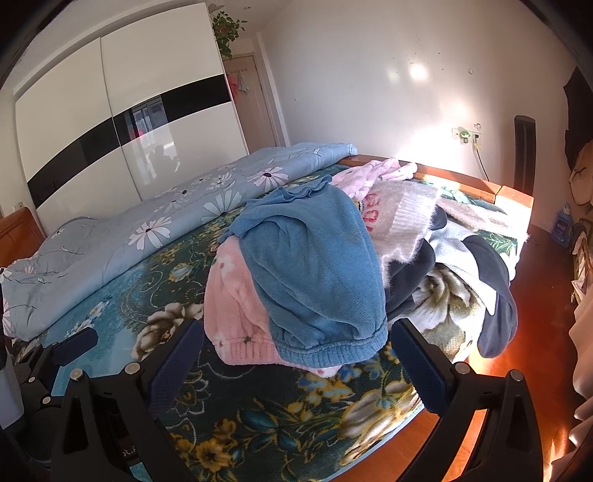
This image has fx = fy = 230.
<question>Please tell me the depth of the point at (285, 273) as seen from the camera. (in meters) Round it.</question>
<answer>0.22</answer>
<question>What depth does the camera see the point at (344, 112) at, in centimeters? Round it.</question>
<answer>208</answer>
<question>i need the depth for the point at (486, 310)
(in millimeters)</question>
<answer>241</answer>
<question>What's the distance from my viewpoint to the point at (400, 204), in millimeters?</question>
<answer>313</answer>
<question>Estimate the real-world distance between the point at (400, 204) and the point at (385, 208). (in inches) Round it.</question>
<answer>1</answer>
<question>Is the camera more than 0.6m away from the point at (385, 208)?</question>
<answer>no</answer>
